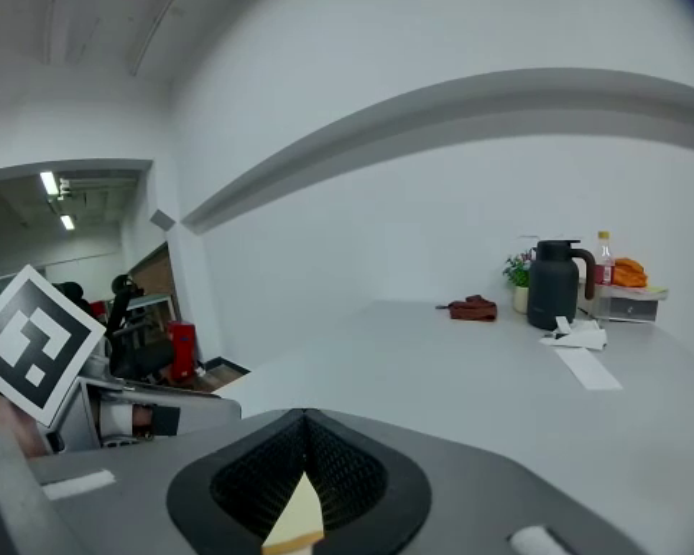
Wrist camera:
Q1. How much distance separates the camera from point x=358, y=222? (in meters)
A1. Somewhere near 0.914 meters.

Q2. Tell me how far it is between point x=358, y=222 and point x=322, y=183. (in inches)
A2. Roughly 10.2 inches.

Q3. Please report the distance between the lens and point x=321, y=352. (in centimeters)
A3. 47.4 centimeters, roughly.

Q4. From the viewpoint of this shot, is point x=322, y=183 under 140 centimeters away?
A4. yes

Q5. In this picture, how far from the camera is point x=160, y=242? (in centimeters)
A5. About 201.3 centimeters from the camera.

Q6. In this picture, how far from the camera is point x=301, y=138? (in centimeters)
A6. It's roughly 81.7 centimeters from the lens.

